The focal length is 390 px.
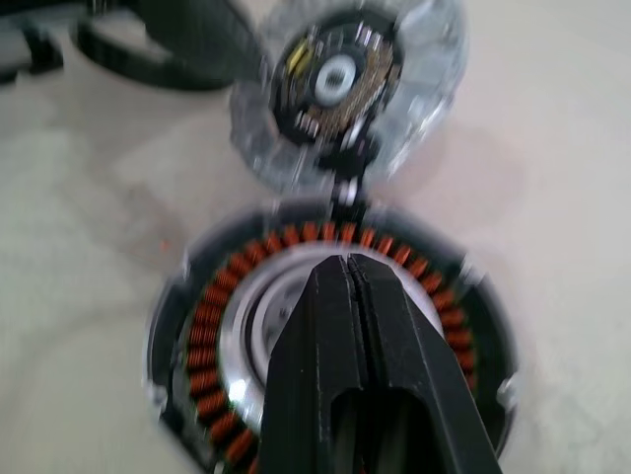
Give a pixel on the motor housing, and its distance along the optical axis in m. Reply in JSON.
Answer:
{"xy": [345, 83], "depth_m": 0.135}

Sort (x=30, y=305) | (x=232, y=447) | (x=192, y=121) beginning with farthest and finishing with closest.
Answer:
1. (x=192, y=121)
2. (x=30, y=305)
3. (x=232, y=447)

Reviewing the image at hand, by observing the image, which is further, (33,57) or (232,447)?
(33,57)

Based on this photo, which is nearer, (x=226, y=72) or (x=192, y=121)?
(x=226, y=72)

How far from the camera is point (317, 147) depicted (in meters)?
0.134

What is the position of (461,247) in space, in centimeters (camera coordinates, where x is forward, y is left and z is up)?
(14.7, -5.7, -0.4)

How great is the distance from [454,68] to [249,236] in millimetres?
79

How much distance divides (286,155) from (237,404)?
0.274ft

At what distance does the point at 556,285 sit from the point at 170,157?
159mm

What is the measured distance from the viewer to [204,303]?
0.356 ft

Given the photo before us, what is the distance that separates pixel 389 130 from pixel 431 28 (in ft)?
0.113

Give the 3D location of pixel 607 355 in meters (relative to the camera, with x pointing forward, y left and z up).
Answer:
(0.124, -0.096, -0.038)

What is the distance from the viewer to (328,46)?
5.53 inches

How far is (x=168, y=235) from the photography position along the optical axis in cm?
14.4

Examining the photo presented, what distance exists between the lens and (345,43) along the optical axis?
0.138 m

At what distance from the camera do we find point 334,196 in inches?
4.90

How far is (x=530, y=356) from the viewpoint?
0.404ft

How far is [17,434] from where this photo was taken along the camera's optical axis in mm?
104
